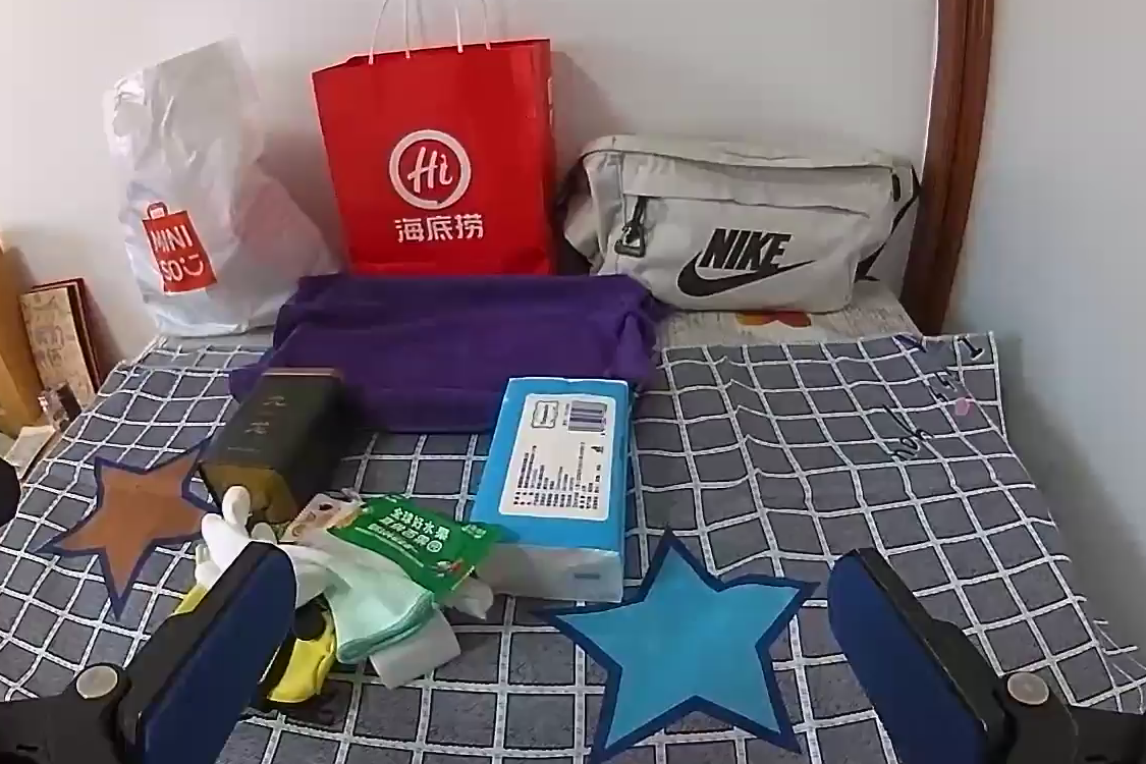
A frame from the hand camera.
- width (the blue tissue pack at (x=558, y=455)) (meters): 0.089
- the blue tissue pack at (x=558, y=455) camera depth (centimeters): 39.9
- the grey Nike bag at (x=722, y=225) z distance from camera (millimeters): 607
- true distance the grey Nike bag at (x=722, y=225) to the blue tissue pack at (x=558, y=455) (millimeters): 332
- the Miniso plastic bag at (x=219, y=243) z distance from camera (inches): 22.3
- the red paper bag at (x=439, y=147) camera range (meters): 0.594
